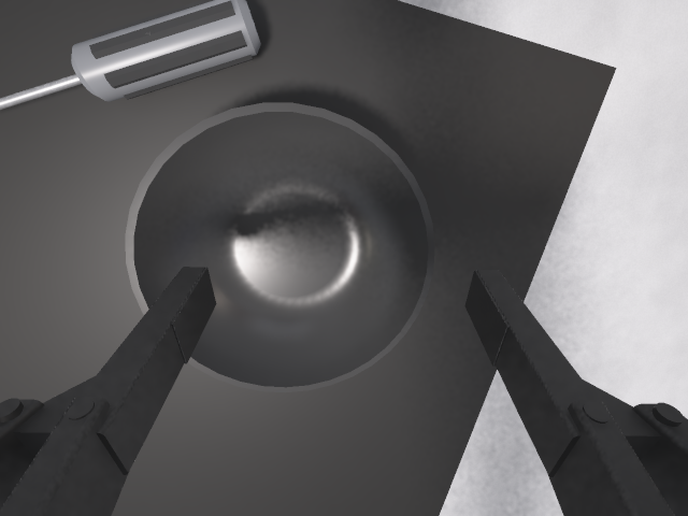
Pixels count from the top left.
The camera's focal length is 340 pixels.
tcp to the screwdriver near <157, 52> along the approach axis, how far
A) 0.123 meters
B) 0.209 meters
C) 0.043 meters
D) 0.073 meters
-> C
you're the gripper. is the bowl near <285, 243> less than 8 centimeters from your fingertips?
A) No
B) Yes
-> B
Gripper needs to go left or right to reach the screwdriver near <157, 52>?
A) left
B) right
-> A
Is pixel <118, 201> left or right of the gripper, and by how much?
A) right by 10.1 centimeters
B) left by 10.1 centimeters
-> B
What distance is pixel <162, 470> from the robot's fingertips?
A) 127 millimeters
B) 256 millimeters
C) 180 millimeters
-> C
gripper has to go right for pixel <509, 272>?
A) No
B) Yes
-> B
